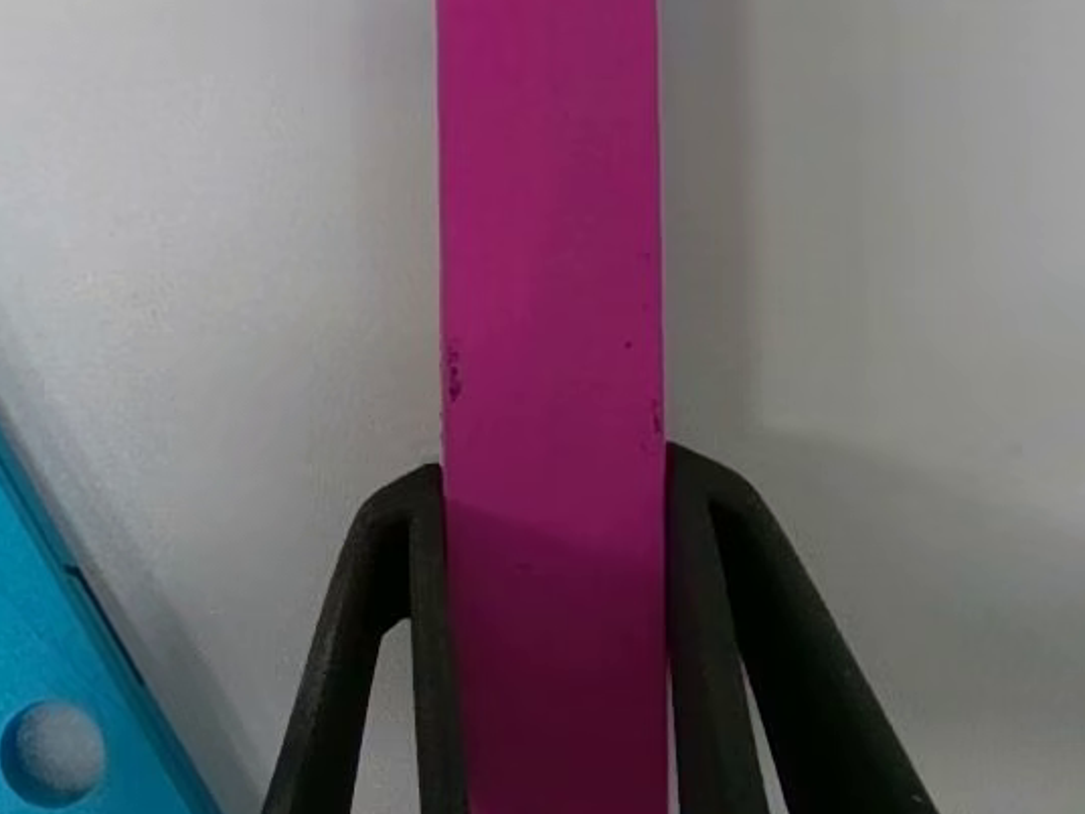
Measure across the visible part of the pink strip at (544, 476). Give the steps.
Real size ≈ 1.9 cm
Opposite edges: (444, 478), (665, 475)
Size in pixels = sqrt((665 - 444)^2 + (478 - 475)^2) = 221 px
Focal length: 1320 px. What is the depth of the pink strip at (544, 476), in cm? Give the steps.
Distance from the camera = focal length * real size / size in pixels = 1320 * 1.9 / 221 = 11.3 cm
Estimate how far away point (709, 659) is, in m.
0.102
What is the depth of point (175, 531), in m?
0.129
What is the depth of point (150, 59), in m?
0.129
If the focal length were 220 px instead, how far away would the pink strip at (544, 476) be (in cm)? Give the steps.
Distance from the camera = focal length * real size / size in pixels = 220 * 1.9 / 221 = 1.9 cm
